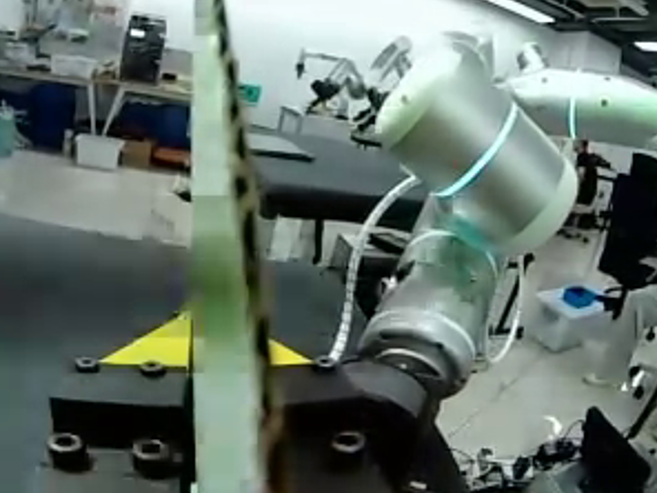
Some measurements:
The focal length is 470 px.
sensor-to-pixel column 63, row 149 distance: 3.74 metres
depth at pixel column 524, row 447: 1.59 metres
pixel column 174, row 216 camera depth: 2.34 metres
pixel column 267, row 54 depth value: 4.55 metres
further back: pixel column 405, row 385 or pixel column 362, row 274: pixel column 362, row 274
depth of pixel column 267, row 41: 4.51 metres
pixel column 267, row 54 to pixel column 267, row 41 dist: 0.14 metres
